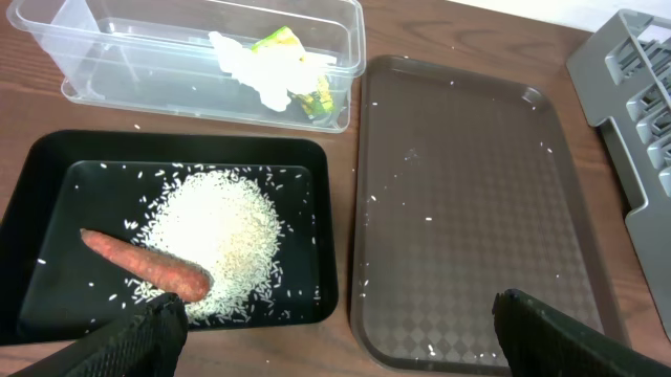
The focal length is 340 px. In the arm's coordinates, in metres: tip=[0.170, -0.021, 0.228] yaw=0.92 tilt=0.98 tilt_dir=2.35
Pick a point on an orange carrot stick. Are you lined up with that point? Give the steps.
Orange carrot stick: at (147, 261)
Spot straight below the gripper: (280, 355)
Gap right in the picture: about -0.122 m
Gap up in the picture: about 0.069 m
Picture right, in the arm's axes = (cos(yaw), sin(yaw)) = (cos(0.92), sin(0.92)) = (0.606, 0.796)
Picture up, in the arm's axes = (-sin(yaw), cos(yaw)) = (-0.796, 0.606)
Move = gap right * picture right + gap up * picture up = -0.122 * (0.606, 0.796) + 0.069 * (-0.796, 0.606) = (-0.129, -0.055) m
Goal = tip + move = (0.170, -0.021) + (-0.129, -0.055) = (0.041, -0.076) m
Length of the move = sqrt((-0.129)^2 + (-0.055)^2) = 0.140 m
Lined up (within 0.02 m)? 0.140 >= 0.02, so no
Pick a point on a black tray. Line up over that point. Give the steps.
Black tray: at (38, 194)
Spot straight below the gripper: (280, 355)
Gap right in the picture: about -0.232 m
Gap up in the picture: about 0.126 m
Picture right, in the arm's axes = (cos(yaw), sin(yaw)) = (cos(0.92), sin(0.92)) = (0.606, 0.796)
Picture up, in the arm's axes = (-sin(yaw), cos(yaw)) = (-0.796, 0.606)
Move = gap right * picture right + gap up * picture up = -0.232 * (0.606, 0.796) + 0.126 * (-0.796, 0.606) = (-0.241, -0.108) m
Goal = tip + move = (0.170, -0.021) + (-0.241, -0.108) = (-0.071, -0.129) m
Length of the move = sqrt((-0.241)^2 + (-0.108)^2) = 0.264 m
Already lined up (within 0.02 m)? 0.264 >= 0.02, so no
